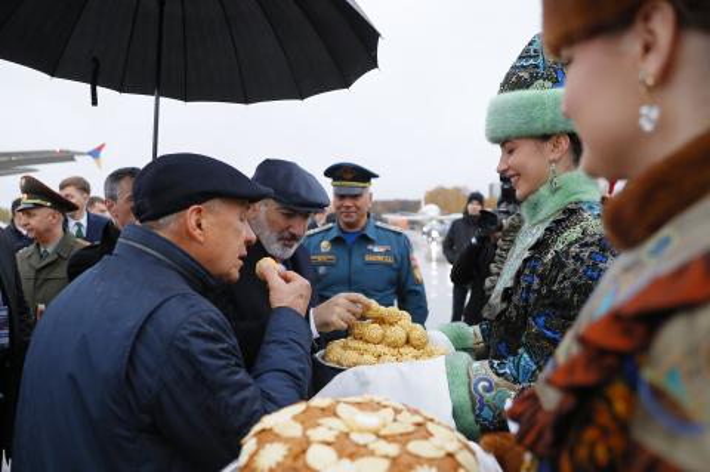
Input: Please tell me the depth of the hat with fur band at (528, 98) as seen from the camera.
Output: Approximately 1.82 metres.
